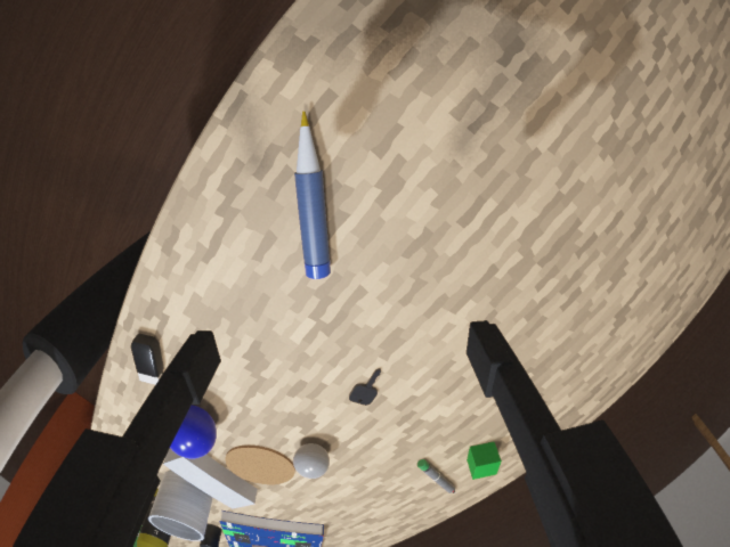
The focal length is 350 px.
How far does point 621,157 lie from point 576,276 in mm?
113

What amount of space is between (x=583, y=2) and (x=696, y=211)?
246 mm

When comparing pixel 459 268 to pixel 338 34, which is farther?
pixel 459 268

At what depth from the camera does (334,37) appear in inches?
7.38

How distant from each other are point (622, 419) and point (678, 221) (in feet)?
6.109

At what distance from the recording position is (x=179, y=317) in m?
0.272

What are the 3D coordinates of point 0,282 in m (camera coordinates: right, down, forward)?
(-1.578, 0.037, 0.918)

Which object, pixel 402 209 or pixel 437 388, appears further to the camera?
pixel 437 388

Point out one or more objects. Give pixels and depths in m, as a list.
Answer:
- coaster (260, 464): 0.363 m
- key (365, 391): 0.312 m
- plug (147, 358): 0.270 m
- marker (311, 206): 0.219 m
- ball (311, 460): 0.319 m
- cube (484, 460): 0.347 m

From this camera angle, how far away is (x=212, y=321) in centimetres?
27.6

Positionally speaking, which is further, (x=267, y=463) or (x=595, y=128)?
(x=267, y=463)

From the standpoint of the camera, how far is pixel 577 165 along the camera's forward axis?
230 mm

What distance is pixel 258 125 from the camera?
0.691ft

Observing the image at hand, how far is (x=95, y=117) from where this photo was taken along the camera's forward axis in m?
0.724

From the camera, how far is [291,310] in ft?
0.898

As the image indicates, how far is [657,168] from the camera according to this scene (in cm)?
23.0

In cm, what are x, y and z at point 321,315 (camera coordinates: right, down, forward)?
(-3.5, 3.3, 27.7)

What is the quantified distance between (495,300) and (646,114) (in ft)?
0.715
